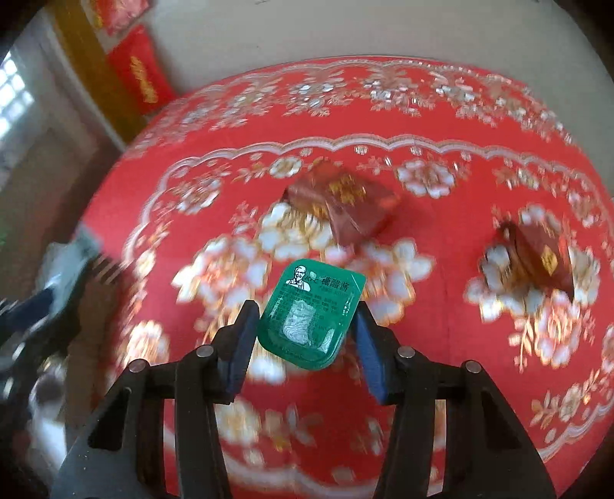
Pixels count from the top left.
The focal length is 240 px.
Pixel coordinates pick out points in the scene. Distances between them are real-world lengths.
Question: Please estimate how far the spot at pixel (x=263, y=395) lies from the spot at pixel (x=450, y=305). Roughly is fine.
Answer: 12 cm

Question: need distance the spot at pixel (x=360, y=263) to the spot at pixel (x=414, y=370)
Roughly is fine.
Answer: 8 cm

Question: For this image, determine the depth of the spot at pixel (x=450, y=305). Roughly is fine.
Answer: 12 cm

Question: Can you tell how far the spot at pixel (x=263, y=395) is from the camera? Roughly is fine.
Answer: 11 cm

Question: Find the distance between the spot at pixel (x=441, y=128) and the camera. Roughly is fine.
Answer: 19 cm

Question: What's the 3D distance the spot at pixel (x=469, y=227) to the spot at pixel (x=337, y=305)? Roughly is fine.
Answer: 11 cm

